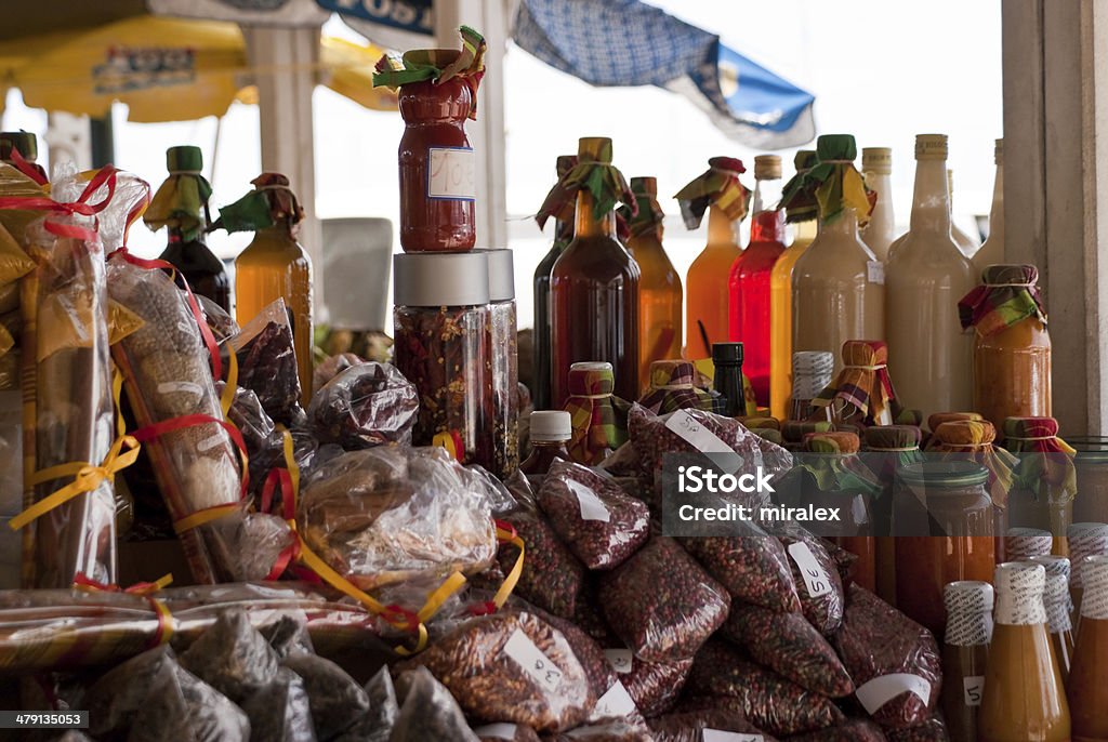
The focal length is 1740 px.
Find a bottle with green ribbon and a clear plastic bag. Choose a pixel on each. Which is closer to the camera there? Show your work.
Bottle with green ribbon: pixel (593, 277), depth ≈ 160.1 cm
Clear plastic bag: pixel (398, 515), depth ≈ 122.4 cm
Compare the depths: 122.4 < 160.1
Closer to the camera: clear plastic bag
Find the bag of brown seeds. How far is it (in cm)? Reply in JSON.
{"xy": [512, 671], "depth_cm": 117.8}
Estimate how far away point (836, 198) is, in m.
1.66
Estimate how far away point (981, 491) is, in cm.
143.2
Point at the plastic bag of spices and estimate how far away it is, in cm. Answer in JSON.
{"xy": [888, 661], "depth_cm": 134.2}
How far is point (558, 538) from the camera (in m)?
1.32
